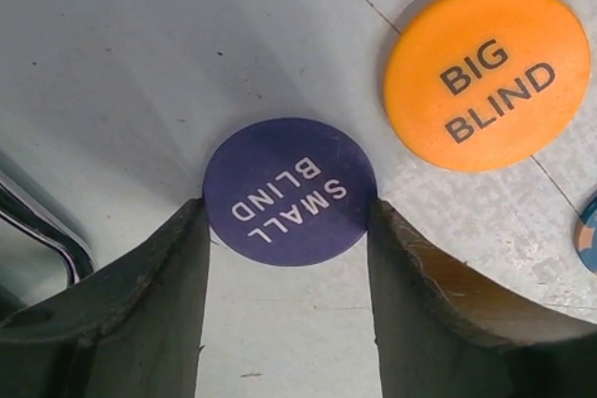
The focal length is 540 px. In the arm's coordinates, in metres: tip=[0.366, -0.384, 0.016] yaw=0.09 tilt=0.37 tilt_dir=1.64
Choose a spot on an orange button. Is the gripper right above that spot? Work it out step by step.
Orange button: at (490, 63)
Spot straight below the gripper: (288, 208)
Offset right in the picture ≈ 0.048 m
Offset up in the picture ≈ 0.043 m
Picture right, in the arm's axes = (cos(yaw), sin(yaw)) = (cos(0.09), sin(0.09)) = (0.996, 0.090)
Picture up, in the arm's axes = (-sin(yaw), cos(yaw)) = (-0.090, 0.996)
Move = offset right · picture right + offset up · picture up = 0.048 · (0.996, 0.090) + 0.043 · (-0.090, 0.996) = (0.044, 0.047) m
Target = tip + move = (0.366, -0.384) + (0.044, 0.047) = (0.410, -0.337) m
Length of the move = √(0.044² + 0.047²) = 0.064 m
Lined up (within 0.02 m)? 0.064 ≥ 0.02, so no
